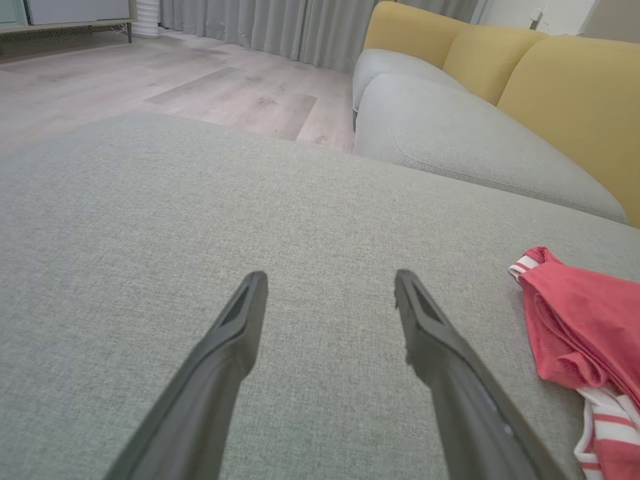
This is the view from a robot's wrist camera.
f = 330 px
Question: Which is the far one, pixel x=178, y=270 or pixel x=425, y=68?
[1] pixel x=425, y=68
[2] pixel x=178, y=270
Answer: 1

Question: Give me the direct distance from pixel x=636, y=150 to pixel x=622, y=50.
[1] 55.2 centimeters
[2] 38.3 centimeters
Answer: 2

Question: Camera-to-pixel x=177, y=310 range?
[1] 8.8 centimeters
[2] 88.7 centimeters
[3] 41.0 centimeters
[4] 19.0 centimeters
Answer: 4

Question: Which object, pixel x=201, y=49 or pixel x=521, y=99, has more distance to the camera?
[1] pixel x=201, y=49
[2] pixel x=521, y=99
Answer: 1

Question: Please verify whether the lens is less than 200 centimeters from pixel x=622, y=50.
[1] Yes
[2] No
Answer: 1

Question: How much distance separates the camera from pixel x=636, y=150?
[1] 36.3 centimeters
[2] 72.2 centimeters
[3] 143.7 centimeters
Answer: 2

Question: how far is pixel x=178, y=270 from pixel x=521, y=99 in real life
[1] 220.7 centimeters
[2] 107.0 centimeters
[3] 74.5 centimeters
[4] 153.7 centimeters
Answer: 4

